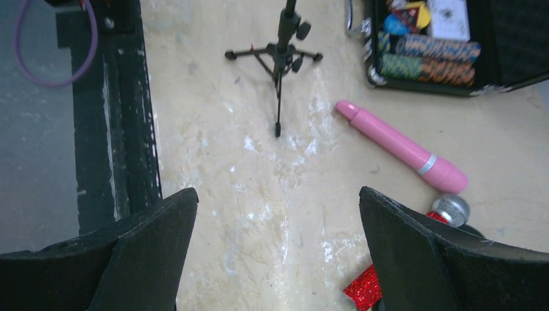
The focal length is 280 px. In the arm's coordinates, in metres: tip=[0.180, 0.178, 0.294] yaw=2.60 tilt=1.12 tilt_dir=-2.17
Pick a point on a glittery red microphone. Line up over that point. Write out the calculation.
Glittery red microphone: pixel (450, 212)
Going straight down, the gripper lands at: (256, 233)
Gap right in the picture ≈ 0.283 m
Gap up in the picture ≈ 0.028 m
Picture right, in the arm's axes = (cos(yaw), sin(yaw)) = (cos(2.60), sin(2.60)) = (-0.857, 0.516)
Picture up, in the arm's axes = (-sin(yaw), cos(yaw)) = (-0.516, -0.857)
Move = gap right × picture right + gap up × picture up = 0.283 × (-0.857, 0.516) + 0.028 × (-0.516, -0.857) = (-0.257, 0.122) m
New position = tip + move = (0.180, 0.178) + (-0.257, 0.122) = (-0.077, 0.300) m
Distance to move = √((-0.257)² + 0.122²) = 0.284 m
Already lined up (within 0.02 m)? 0.284 ≥ 0.02, so no
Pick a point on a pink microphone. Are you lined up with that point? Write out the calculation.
Pink microphone: pixel (443, 175)
Going straight down, the gripper lands at: (256, 233)
Gap right in the picture ≈ 0.281 m
Gap up in the picture ≈ 0.084 m
Picture right, in the arm's axes = (cos(yaw), sin(yaw)) = (cos(2.60), sin(2.60)) = (-0.857, 0.516)
Picture up, in the arm's axes = (-sin(yaw), cos(yaw)) = (-0.516, -0.857)
Move = gap right × picture right + gap up × picture up = 0.281 × (-0.857, 0.516) + 0.084 × (-0.516, -0.857) = (-0.284, 0.073) m
New position = tip + move = (0.180, 0.178) + (-0.284, 0.073) = (-0.104, 0.251) m
Distance to move = √((-0.284)² + 0.073²) = 0.293 m
Lined up (within 0.02 m)? 0.293 ≥ 0.02, so no
